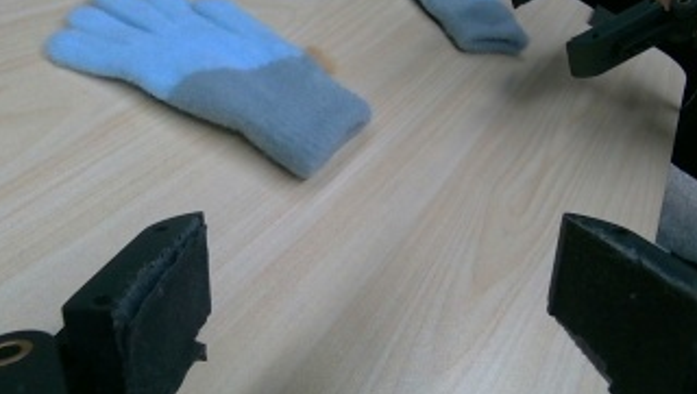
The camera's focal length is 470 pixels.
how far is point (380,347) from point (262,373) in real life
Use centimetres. 4 centimetres
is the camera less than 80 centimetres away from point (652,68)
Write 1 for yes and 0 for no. 1
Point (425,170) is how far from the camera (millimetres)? 224 millimetres
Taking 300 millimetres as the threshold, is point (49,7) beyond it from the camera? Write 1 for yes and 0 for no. 0
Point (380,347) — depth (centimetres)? 16 centimetres
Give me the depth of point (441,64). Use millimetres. 288 millimetres
